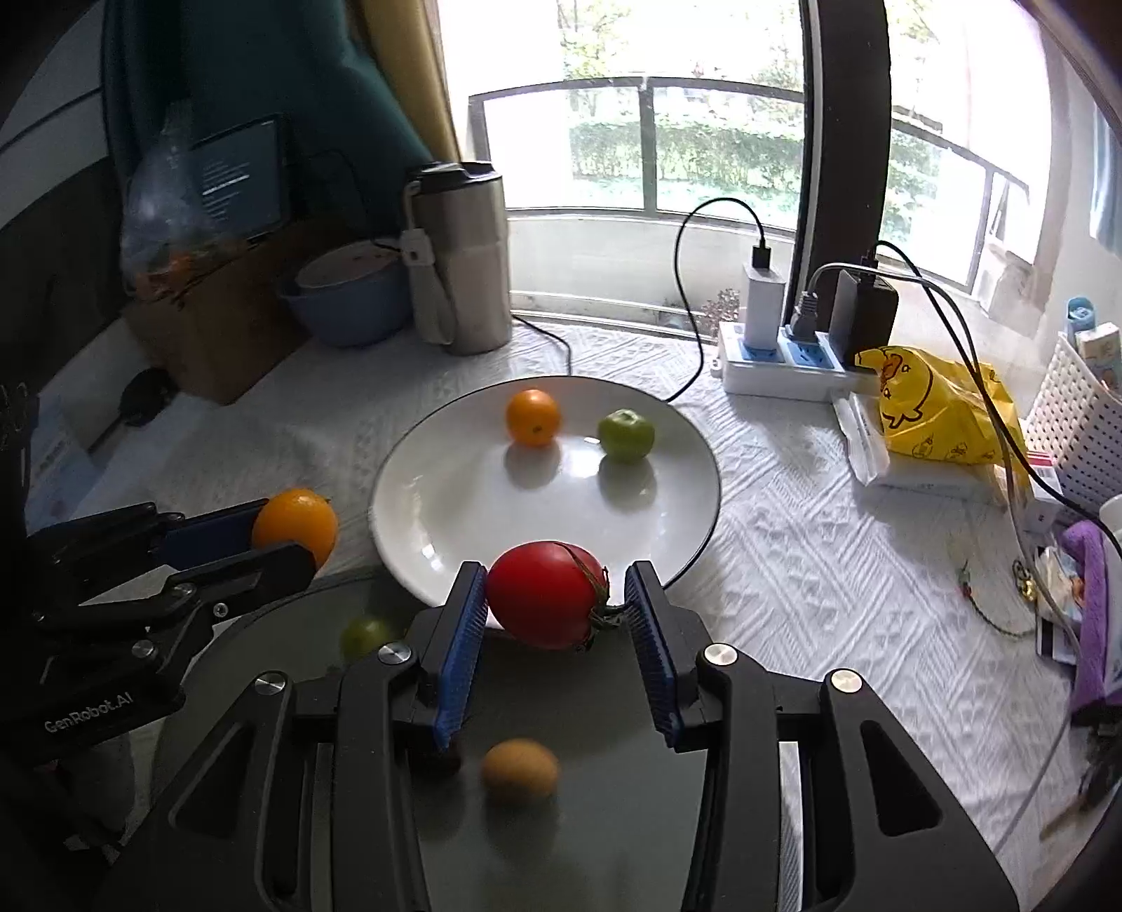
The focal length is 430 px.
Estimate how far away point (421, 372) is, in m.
0.354
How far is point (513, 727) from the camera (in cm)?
14.9
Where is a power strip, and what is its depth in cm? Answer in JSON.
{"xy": [786, 365], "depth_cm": 27.2}
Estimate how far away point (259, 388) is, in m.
0.367
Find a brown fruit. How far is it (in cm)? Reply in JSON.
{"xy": [519, 770], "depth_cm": 11.8}
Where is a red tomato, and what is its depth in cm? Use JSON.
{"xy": [545, 593], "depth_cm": 10.2}
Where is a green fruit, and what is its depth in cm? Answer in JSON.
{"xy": [626, 436], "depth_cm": 22.8}
